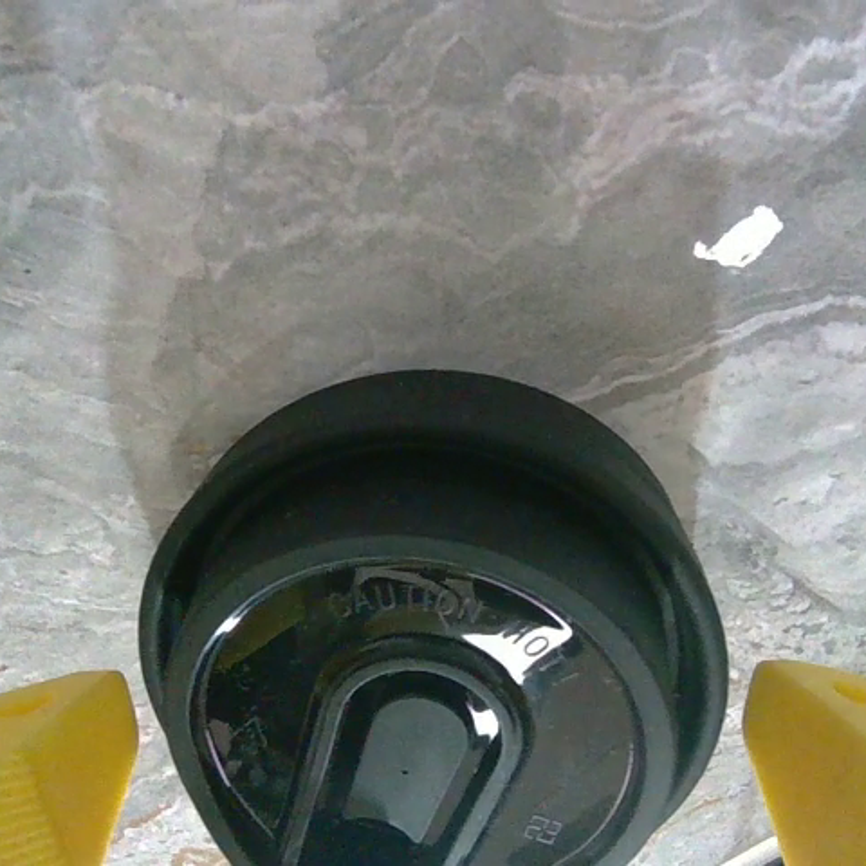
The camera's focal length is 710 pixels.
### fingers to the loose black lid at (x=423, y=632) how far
Close to 0.4 inches.

